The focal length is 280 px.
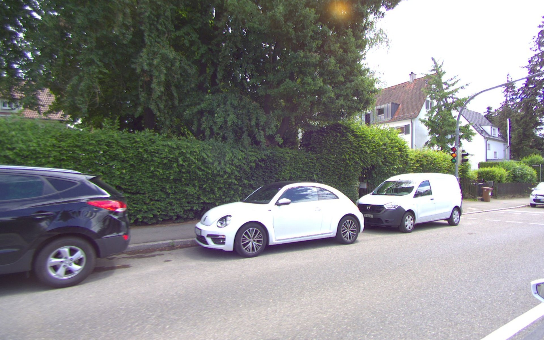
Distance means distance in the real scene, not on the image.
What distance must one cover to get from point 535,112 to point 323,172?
148 ft

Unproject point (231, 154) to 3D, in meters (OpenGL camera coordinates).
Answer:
(-1.41, 0.55, -9.19)

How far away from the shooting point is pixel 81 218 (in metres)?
4.03

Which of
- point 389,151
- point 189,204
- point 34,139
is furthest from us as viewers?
point 389,151

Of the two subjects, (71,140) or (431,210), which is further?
(431,210)

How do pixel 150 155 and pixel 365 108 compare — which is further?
pixel 365 108

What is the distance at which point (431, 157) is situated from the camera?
16.0m

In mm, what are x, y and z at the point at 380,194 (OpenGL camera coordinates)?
(3379, -677, -8823)

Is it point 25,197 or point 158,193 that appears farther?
point 158,193

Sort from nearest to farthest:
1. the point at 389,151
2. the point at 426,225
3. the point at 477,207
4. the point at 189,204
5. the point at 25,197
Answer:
the point at 25,197 < the point at 189,204 < the point at 426,225 < the point at 389,151 < the point at 477,207

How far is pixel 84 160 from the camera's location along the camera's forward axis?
23.5 ft

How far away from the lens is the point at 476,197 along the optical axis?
18871 millimetres

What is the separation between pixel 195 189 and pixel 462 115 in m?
43.2

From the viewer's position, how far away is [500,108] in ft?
165

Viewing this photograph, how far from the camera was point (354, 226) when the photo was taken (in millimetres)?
6830

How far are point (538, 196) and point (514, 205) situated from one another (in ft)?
5.84

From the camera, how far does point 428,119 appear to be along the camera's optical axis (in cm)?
2542

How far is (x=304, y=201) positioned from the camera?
6249 mm

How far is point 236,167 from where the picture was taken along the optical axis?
924 centimetres

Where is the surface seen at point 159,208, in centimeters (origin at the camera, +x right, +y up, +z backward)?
(-336, -104, -823)

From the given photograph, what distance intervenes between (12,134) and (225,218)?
542 centimetres

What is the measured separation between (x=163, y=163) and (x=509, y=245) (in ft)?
29.2

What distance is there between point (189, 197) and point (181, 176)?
0.66m
